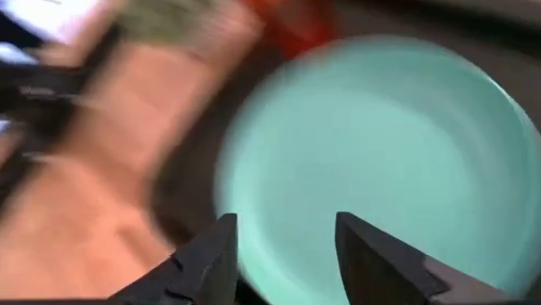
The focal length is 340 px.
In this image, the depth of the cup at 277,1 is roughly 12.8 in.
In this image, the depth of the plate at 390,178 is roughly 12.1 in.
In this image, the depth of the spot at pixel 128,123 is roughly 18.7 in.
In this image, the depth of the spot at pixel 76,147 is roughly 19.9 in.
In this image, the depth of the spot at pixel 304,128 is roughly 14.0 in.
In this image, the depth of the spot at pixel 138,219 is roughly 16.1 in.
